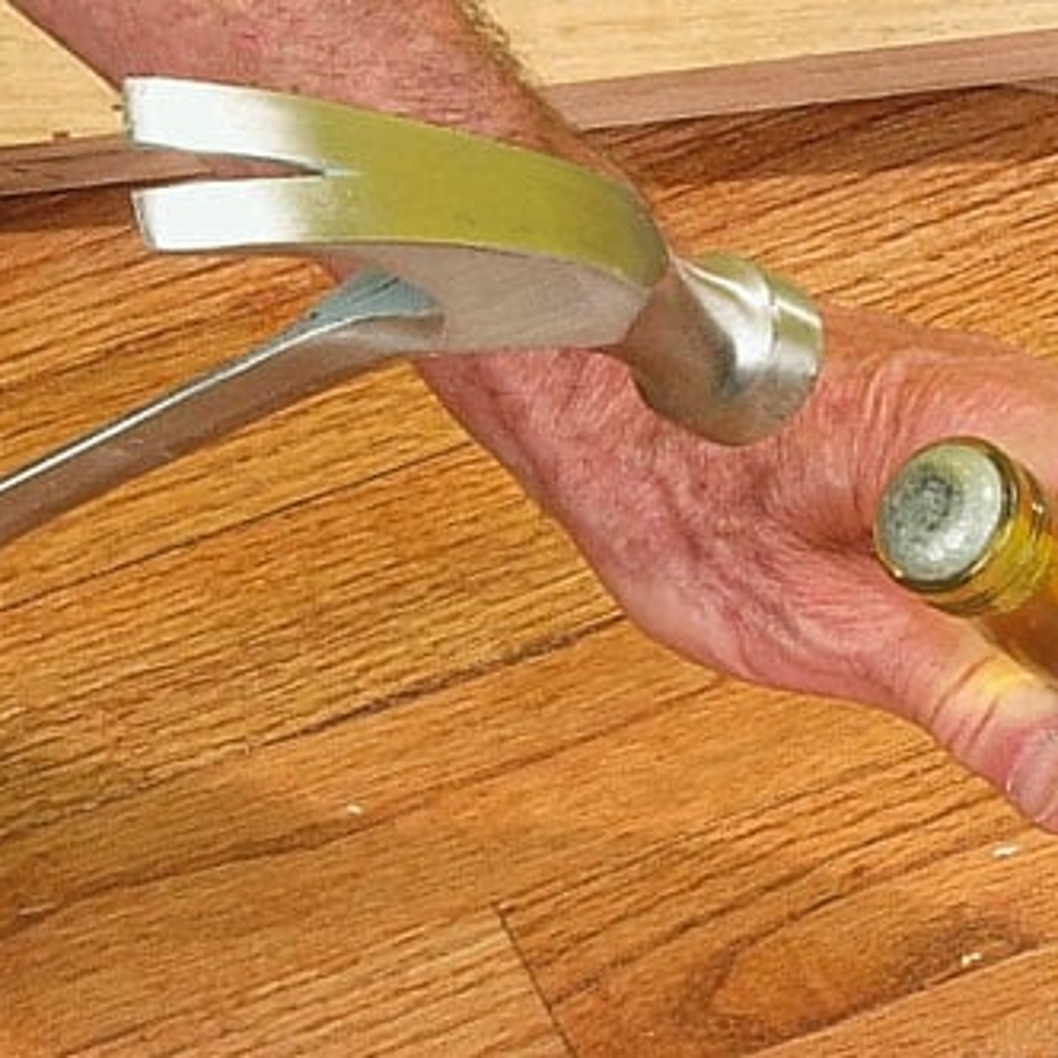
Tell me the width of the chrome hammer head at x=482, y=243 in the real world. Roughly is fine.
0.04 m

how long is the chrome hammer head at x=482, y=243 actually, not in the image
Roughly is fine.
0.12 m

